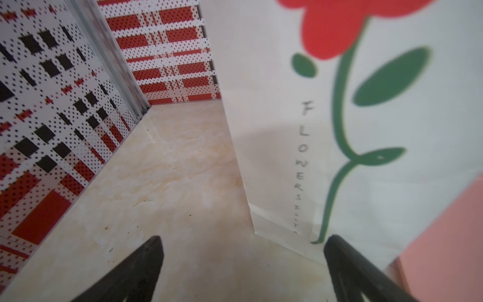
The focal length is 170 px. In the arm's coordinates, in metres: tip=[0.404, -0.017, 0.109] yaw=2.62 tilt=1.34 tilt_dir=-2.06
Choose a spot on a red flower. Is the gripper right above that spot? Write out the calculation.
Red flower: at (334, 19)
Where the gripper would land: (256, 293)
Gap right in the image ≈ 0.039 m
Gap up in the image ≈ 0.019 m
Image right, in the arm's axes = (cos(yaw), sin(yaw)) = (cos(2.62), sin(2.62)) = (-0.867, 0.498)
Image up, in the arm's axes = (-sin(yaw), cos(yaw)) = (-0.498, -0.867)
Move = gap right × image right + gap up × image up = 0.039 × (-0.867, 0.498) + 0.019 × (-0.498, -0.867) = (-0.043, 0.003) m
New position = tip + move = (0.404, -0.017) + (-0.043, 0.003) = (0.361, -0.014) m
Length of the move = √((-0.043)² + 0.003²) = 0.043 m
Lined up (within 0.02 m)? 0.043 ≥ 0.02, so no
